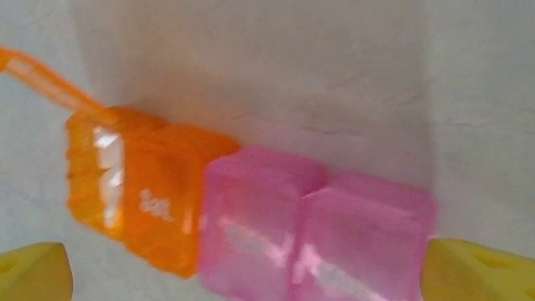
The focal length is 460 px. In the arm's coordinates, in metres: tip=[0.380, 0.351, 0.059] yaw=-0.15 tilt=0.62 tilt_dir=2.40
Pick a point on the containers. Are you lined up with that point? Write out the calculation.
Containers: at (241, 220)
Going straight down, the gripper lands at: (283, 231)
Error right in the picture ≈ -0.011 m
Error up in the picture ≈ 0.000 m
Picture right, in the arm's axes = (cos(yaw), sin(yaw)) = (cos(-0.15), sin(-0.15)) = (0.989, -0.149)
Picture up, in the arm's axes = (-sin(yaw), cos(yaw)) = (0.149, 0.989)
Move = error right × picture right + error up × picture up = -0.011 × (0.989, -0.149) + 0.000 × (0.149, 0.989) = (-0.011, 0.002) m
Target = tip + move = (0.380, 0.351) + (-0.011, 0.002) = (0.369, 0.353) m
Length of the move = √((-0.011)² + 0.002²) = 0.011 m
Lined up (within 0.02 m)? 0.011 < 0.02, so yes
